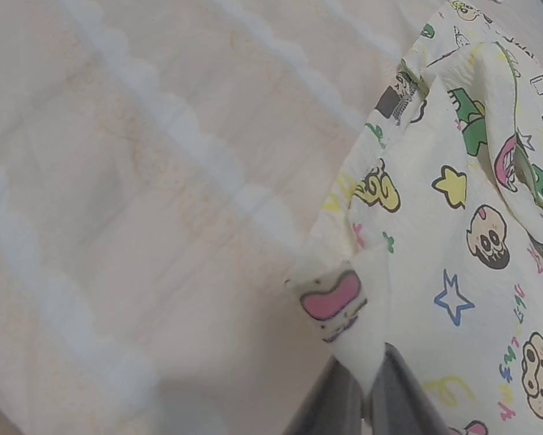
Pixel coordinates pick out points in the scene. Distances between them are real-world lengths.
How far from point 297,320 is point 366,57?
164 millimetres

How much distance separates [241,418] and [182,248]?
6.1 centimetres

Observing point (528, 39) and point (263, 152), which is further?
point (528, 39)

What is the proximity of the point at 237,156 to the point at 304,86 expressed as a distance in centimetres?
5.8

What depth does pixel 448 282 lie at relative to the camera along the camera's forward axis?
0.343 feet

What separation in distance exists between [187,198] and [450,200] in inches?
4.27

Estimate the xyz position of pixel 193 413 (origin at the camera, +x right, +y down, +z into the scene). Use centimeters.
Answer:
(-2.9, 6.4, 9.3)

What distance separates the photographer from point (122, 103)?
0.405ft

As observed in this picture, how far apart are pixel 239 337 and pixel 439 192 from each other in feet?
0.325

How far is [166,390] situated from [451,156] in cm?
14.8

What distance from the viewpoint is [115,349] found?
95 mm

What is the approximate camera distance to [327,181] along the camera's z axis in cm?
13.4

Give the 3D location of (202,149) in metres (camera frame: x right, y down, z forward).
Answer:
(-0.029, -0.028, 0.126)

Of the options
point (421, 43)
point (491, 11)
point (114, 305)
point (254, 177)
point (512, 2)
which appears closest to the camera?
point (114, 305)

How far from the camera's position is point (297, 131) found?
0.140 meters

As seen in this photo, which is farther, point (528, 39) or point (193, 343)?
point (528, 39)

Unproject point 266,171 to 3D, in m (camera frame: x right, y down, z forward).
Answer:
(-0.003, -0.019, 0.129)

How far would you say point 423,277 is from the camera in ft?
0.334

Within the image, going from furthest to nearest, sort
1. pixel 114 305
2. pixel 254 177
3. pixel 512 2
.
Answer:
pixel 512 2
pixel 254 177
pixel 114 305

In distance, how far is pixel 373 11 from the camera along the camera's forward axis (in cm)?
19.8

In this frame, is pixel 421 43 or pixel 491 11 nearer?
pixel 421 43

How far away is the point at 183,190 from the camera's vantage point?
11.8cm

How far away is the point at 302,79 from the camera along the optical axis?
0.501ft
